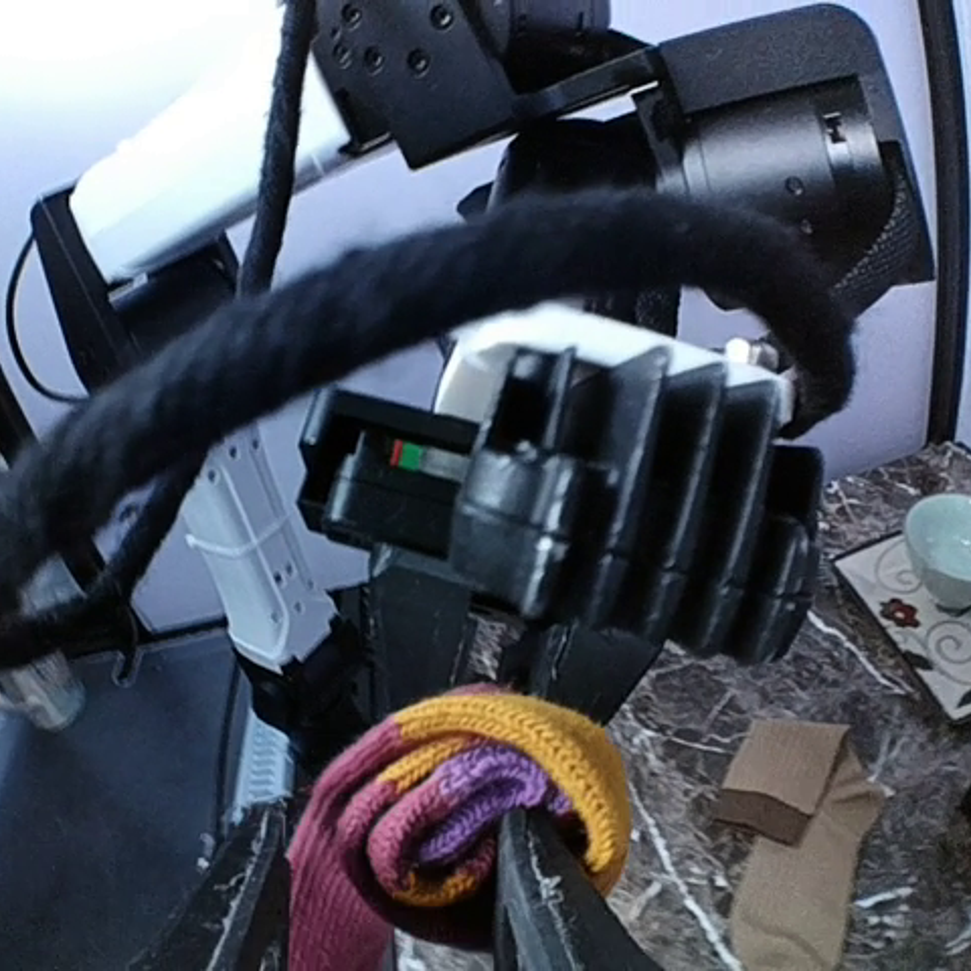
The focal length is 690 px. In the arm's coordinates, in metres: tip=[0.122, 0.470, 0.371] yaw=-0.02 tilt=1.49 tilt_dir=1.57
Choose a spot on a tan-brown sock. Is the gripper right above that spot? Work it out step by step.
Tan-brown sock: pixel (789, 915)
Going straight down, the gripper lands: below the picture
Gap right in the picture ≈ 0.157 m
Gap up in the picture ≈ 0.089 m
Picture right, in the arm's axes = (cos(yaw), sin(yaw)) = (cos(-0.02), sin(-0.02)) = (1.000, -0.020)
Picture up, in the arm's axes = (-sin(yaw), cos(yaw)) = (0.020, 1.000)
Move = gap right × picture right + gap up × picture up = 0.157 × (1.000, -0.020) + 0.089 × (0.020, 1.000) = (0.159, 0.086) m
Target = tip + move = (0.122, 0.470) + (0.159, 0.086) = (0.281, 0.556) m
Distance to move = √(0.159² + 0.086²) = 0.181 m
Lined up (within 0.02 m)? 0.181 ≥ 0.02, so no
